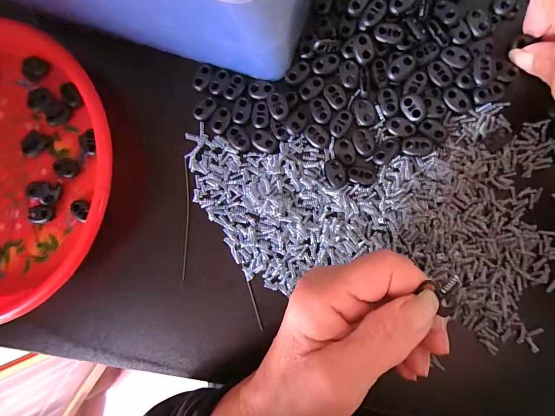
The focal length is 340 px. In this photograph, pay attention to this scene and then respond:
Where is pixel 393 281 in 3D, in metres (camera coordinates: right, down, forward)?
(0.055, 0.035, 0.156)

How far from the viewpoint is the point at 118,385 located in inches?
43.12

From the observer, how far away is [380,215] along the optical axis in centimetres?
23.9

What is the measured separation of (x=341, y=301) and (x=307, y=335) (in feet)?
0.074

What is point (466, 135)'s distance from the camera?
0.771 ft

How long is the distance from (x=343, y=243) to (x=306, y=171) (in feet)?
0.198

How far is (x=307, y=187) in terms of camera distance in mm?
251

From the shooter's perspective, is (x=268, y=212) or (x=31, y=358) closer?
(x=268, y=212)

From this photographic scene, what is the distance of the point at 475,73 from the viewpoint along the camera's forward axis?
0.226m

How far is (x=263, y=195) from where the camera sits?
10.05 inches

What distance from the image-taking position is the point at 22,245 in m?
0.292

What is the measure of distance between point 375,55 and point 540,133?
0.423 feet

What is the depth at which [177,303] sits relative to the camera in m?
0.329

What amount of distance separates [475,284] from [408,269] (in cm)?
10.4

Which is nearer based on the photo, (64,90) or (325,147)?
(325,147)

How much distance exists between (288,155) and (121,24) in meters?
0.166

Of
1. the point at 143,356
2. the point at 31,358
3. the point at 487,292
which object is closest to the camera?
the point at 487,292

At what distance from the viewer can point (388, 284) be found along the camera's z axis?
15.6 centimetres

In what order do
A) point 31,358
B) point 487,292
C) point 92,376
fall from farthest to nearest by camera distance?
1. point 92,376
2. point 31,358
3. point 487,292

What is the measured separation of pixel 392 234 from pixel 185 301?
0.693 feet

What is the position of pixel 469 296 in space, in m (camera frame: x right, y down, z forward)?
(0.134, 0.062, 0.227)

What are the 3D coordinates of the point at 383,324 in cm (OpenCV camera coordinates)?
(4.7, 5.2, 14.6)

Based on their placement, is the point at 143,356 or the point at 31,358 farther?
the point at 31,358
